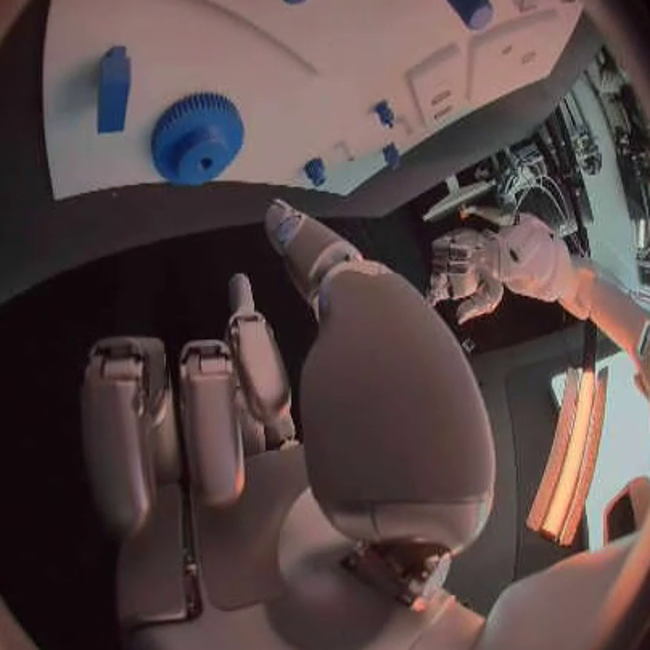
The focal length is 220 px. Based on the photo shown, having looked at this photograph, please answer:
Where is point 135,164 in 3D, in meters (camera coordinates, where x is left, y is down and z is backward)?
(0.120, -0.085, -0.091)

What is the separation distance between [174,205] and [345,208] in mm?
374

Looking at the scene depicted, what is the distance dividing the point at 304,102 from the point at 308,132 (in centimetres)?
3.6

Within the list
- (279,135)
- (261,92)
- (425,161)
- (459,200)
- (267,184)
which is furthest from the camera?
(459,200)

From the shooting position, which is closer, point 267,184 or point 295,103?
point 295,103

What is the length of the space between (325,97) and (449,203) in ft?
5.337

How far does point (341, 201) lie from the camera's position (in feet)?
1.345

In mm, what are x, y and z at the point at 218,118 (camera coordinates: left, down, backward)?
(59, -97, -94)

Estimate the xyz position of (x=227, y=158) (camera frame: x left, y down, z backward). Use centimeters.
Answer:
(6.2, -8.9, -11.8)

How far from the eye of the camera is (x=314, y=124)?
15.9cm

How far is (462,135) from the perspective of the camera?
0.293 meters

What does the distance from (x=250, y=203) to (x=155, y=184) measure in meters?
0.132

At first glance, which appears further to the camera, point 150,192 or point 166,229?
point 166,229

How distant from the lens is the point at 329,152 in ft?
0.693

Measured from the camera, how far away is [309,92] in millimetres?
122

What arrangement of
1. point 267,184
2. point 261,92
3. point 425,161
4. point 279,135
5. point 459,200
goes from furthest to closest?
1. point 459,200
2. point 425,161
3. point 267,184
4. point 279,135
5. point 261,92

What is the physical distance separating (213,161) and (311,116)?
89 millimetres

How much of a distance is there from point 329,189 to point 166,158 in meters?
0.251

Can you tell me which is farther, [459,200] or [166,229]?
[459,200]

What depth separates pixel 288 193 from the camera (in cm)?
26.8

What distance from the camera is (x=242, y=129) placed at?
112 millimetres

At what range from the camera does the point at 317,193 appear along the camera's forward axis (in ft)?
1.029

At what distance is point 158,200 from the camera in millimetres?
140
